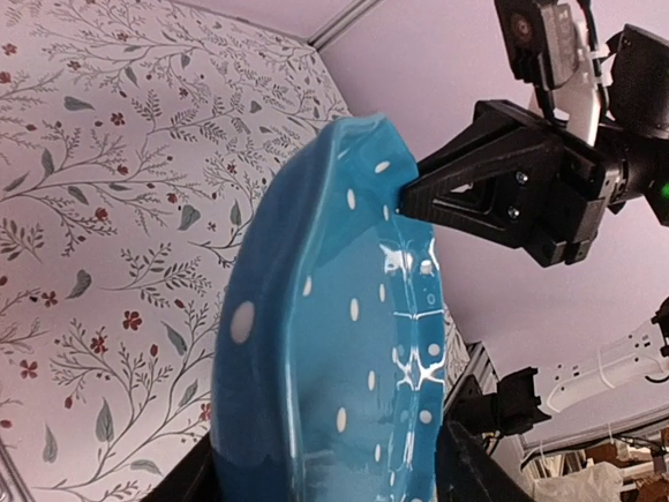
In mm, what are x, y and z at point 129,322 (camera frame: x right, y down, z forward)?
(-160, 57, 276)

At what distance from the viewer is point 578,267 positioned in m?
0.623

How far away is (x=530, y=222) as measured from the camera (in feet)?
0.645

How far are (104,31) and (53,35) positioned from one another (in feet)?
0.222

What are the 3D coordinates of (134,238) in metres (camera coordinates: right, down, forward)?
(-0.171, -0.010, 0.307)

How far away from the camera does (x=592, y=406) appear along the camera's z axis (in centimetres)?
64.4

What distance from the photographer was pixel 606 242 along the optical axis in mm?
585

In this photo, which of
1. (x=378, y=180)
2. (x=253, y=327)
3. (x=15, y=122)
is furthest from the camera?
(x=15, y=122)

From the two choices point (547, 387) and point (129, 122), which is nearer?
point (129, 122)

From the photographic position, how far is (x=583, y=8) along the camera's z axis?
5.18 inches

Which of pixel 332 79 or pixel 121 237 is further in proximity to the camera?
pixel 332 79

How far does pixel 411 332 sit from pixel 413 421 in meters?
0.051

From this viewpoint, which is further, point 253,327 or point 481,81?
point 481,81

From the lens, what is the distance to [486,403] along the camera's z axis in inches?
21.47

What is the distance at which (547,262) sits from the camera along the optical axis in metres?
0.194

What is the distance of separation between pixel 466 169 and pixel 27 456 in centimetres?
31.3

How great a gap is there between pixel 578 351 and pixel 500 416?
268 mm

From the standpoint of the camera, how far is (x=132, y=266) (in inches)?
11.68

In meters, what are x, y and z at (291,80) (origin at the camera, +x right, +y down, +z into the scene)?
(-0.073, -0.287, 0.619)

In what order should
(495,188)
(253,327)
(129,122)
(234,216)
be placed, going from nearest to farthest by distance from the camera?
(253,327) → (495,188) → (129,122) → (234,216)

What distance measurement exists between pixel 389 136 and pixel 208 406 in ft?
0.859

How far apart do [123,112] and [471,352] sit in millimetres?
707

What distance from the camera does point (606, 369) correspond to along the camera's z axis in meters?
0.406
